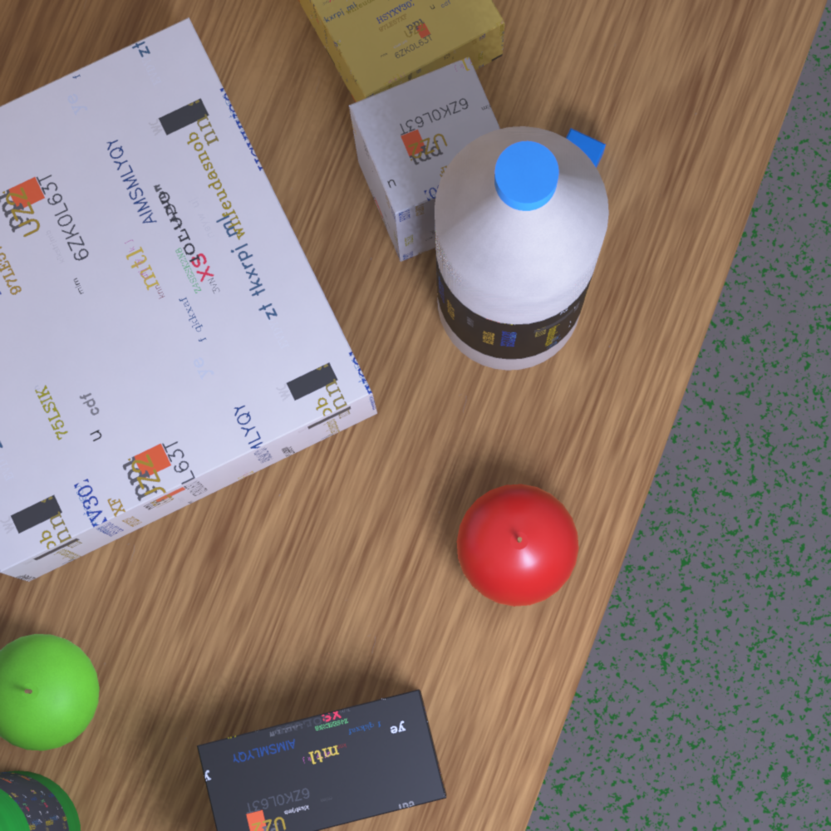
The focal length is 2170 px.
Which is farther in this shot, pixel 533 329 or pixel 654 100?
pixel 654 100

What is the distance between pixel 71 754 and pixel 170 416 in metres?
0.220

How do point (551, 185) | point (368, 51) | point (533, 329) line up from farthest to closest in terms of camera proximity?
1. point (368, 51)
2. point (533, 329)
3. point (551, 185)

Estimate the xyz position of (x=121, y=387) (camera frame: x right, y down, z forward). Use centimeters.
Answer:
(-16.7, -1.6, 123.4)

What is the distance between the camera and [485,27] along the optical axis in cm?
128.0

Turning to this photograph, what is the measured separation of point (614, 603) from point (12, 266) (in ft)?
3.067

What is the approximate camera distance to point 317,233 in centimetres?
133.2

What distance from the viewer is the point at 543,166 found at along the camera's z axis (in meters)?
1.016

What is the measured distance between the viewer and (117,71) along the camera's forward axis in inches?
49.60

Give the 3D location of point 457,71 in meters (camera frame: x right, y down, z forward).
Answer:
(0.024, -0.193, 1.213)

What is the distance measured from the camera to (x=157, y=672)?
4.252 feet

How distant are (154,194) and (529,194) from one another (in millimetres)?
312

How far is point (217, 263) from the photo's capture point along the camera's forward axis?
1243mm

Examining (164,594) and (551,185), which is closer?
(551,185)

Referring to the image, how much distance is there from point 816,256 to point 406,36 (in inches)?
35.18

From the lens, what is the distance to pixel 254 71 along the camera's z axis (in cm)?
134.7

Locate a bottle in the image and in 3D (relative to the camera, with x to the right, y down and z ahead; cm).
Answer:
(517,244), at (5.0, -8.3, 105.6)

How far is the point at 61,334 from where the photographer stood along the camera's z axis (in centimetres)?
123.9
